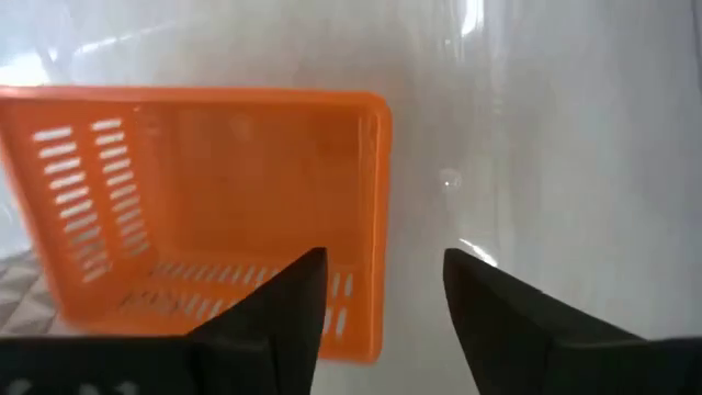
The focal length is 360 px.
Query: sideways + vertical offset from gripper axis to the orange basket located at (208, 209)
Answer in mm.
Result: 96 left and 21 down
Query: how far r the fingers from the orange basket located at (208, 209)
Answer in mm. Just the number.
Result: 139
